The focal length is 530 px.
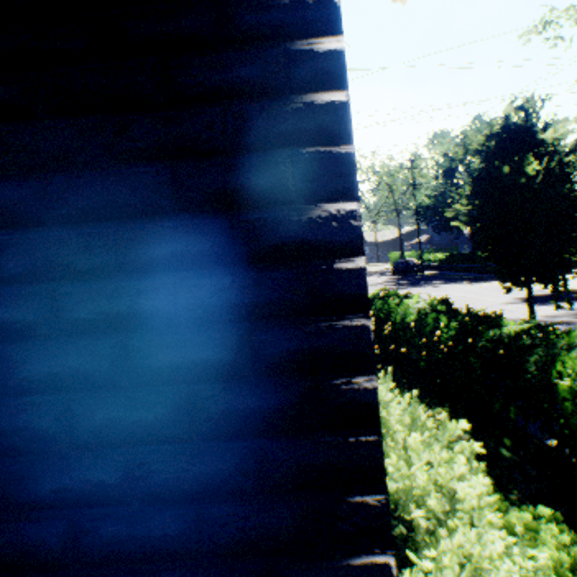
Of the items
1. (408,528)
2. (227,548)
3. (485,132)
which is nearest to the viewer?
(227,548)

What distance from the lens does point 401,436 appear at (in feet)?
10.9

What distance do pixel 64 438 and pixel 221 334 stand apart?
39 centimetres

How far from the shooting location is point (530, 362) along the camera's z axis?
701cm

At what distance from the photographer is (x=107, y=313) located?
1078 mm

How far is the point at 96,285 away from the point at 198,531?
54 centimetres

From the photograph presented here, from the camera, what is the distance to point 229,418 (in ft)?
3.64

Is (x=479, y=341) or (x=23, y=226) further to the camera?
(x=479, y=341)

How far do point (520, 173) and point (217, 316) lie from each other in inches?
537

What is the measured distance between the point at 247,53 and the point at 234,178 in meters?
0.27

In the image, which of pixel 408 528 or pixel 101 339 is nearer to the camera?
pixel 101 339

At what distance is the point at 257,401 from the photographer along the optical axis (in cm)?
111

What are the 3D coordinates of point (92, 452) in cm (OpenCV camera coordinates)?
(-41, 33, 109)

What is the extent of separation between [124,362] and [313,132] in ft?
2.04

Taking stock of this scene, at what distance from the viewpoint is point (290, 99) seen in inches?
42.4

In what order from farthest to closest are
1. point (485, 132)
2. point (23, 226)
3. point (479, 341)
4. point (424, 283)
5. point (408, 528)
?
point (424, 283)
point (485, 132)
point (479, 341)
point (408, 528)
point (23, 226)

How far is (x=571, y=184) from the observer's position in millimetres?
11920

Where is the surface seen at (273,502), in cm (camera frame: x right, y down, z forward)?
(-4, 42, 113)

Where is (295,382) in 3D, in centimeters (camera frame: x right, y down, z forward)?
(1, 19, 111)

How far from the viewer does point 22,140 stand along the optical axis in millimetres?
1042

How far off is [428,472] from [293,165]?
89.1 inches

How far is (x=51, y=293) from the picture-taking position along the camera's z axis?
3.50ft

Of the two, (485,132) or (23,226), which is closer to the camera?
(23,226)
